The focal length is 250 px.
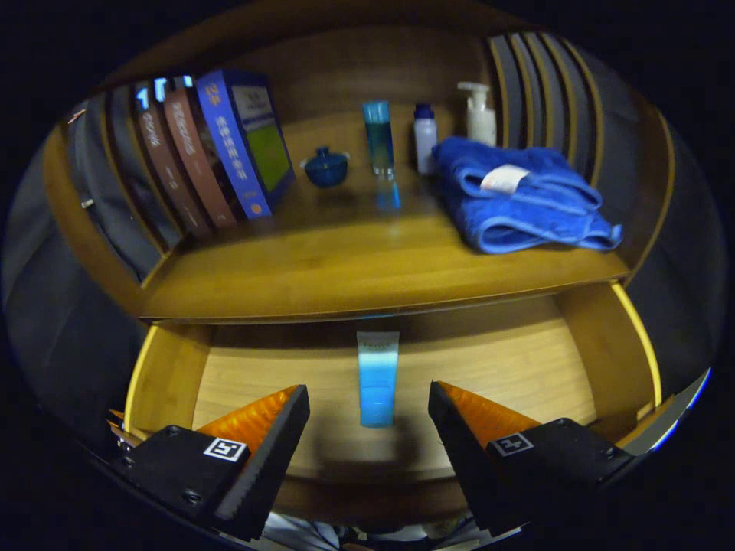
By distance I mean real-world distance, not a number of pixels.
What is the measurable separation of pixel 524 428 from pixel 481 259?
15.5 centimetres

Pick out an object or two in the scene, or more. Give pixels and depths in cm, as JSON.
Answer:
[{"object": "tall blue bottle", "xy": [380, 149], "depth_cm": 32.2}, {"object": "small blue lidded bowl", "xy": [326, 167], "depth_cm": 31.4}, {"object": "countertop", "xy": [362, 267], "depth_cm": 20.7}, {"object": "drawer", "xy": [179, 375], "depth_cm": 21.1}, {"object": "pump bottle", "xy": [480, 113], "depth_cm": 26.3}, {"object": "small white bottle", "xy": [423, 138], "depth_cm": 30.1}]

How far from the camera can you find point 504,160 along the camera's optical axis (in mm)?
205

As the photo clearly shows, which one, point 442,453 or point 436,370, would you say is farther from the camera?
point 436,370

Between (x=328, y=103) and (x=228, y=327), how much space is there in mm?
438

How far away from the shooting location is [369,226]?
25.6cm

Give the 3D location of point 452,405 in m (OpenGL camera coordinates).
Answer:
(0.042, -0.072, -0.101)

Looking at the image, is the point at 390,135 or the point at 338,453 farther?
the point at 390,135

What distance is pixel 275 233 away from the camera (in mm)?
276

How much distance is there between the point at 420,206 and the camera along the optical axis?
0.276m

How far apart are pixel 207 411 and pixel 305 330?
17.7 centimetres

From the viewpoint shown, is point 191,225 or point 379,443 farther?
point 191,225

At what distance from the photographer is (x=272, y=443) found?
0.232 ft

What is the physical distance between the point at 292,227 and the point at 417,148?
0.225 m

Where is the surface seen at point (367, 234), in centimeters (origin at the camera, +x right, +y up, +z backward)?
(0.0, 4.6, -24.4)

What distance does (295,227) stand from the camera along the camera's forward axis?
277mm

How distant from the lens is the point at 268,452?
0.064 metres

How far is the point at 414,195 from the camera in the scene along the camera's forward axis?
0.301m
